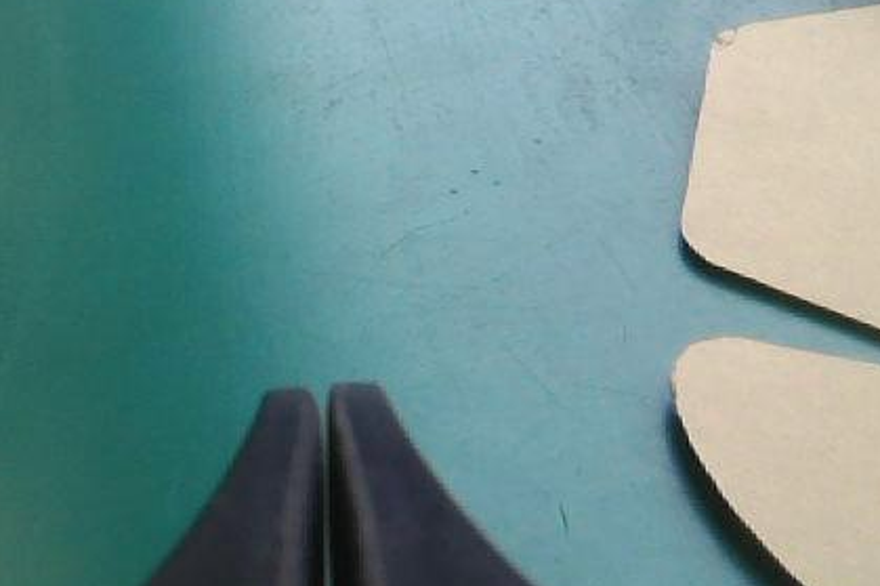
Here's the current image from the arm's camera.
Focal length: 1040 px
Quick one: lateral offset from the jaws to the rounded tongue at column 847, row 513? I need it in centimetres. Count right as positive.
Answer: 14.4
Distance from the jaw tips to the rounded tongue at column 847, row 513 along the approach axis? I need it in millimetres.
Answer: 130
